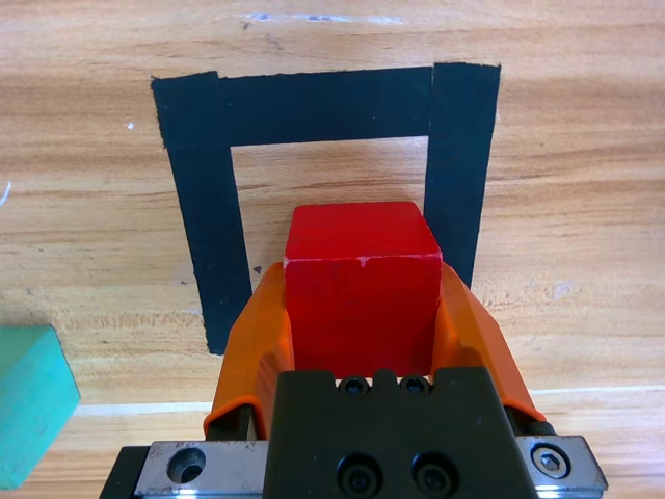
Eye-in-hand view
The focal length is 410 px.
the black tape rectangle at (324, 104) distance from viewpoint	12 centimeters
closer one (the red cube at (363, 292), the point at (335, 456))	the point at (335, 456)
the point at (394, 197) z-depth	14 centimeters
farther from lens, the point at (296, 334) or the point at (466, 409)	the point at (296, 334)
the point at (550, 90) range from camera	12 centimeters
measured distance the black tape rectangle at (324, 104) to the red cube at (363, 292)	6 centimeters
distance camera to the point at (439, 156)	13 centimeters
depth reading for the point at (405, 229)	11 centimeters
